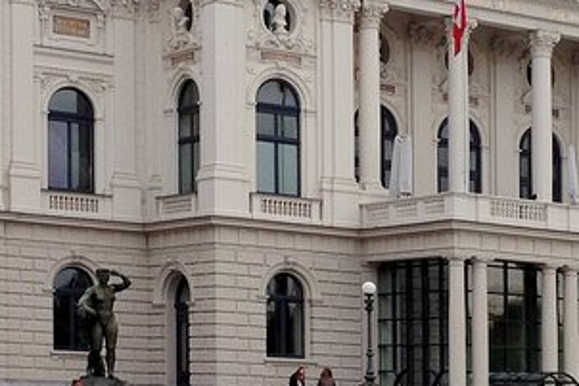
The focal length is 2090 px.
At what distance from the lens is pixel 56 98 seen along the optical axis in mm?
65574

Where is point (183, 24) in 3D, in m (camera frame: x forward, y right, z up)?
(66.21, -3.38, 5.36)

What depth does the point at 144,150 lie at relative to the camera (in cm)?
6699

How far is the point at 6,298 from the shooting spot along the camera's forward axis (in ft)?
208

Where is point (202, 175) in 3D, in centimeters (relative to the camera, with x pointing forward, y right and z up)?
(6469, -270, 54)

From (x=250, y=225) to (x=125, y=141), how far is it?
522 cm

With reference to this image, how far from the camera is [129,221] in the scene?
66.4 metres

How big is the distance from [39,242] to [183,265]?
4.59 metres

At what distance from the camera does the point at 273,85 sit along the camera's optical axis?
66.6 meters

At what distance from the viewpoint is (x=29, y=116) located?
6440 cm

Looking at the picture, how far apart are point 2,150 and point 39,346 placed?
6083 mm

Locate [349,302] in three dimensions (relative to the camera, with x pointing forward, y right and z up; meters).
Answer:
(67.54, 1.95, -3.53)

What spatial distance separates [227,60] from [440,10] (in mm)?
9230

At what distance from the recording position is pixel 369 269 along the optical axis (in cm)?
6789

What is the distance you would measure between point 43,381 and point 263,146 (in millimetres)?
10133

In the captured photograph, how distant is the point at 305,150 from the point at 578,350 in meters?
11.3

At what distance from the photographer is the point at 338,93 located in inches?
2668

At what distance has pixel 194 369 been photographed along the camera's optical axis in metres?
64.9
